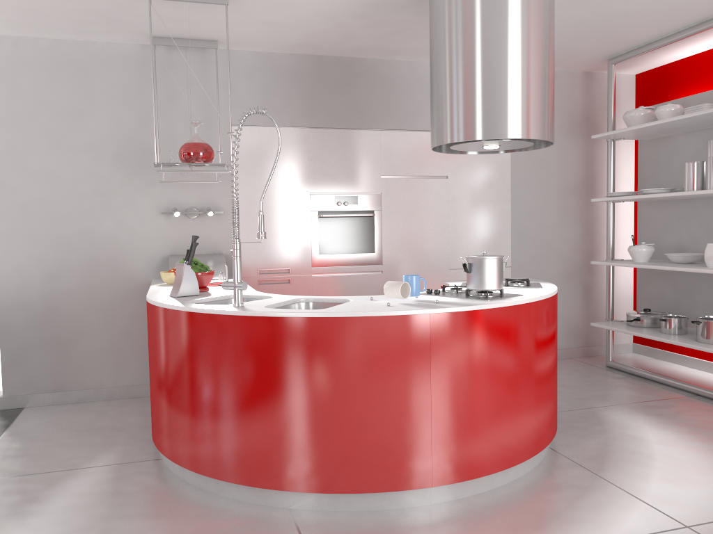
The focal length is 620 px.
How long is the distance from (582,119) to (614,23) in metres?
1.41

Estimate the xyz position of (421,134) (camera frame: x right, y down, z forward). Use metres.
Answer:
(0.54, -1.11, 5.15)

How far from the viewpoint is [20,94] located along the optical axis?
4289mm

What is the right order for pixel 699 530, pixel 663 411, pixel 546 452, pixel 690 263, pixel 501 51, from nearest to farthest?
pixel 699 530 → pixel 501 51 → pixel 546 452 → pixel 663 411 → pixel 690 263

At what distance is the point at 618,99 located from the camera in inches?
223

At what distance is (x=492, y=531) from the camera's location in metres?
2.49

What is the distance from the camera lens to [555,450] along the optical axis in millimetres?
3359

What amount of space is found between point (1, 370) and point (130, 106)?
2.16 meters

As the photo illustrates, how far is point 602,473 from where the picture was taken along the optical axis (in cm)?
304

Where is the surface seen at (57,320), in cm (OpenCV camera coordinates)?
(-215, 38, 443)

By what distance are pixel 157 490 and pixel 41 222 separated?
7.75 feet

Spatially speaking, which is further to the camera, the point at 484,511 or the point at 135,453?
the point at 135,453

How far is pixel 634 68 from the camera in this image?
18.0 ft

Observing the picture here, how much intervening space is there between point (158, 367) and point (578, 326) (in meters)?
3.98

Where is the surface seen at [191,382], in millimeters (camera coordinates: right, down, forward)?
(-774, 542, 2888)

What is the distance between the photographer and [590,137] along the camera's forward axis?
5614mm

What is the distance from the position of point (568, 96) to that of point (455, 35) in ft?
9.43

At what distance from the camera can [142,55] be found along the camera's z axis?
450 centimetres

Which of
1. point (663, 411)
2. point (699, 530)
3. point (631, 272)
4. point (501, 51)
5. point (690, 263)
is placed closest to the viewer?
point (699, 530)

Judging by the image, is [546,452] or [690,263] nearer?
[546,452]

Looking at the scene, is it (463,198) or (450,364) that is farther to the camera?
(463,198)

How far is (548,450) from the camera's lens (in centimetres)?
336

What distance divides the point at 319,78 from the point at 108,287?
2270 mm
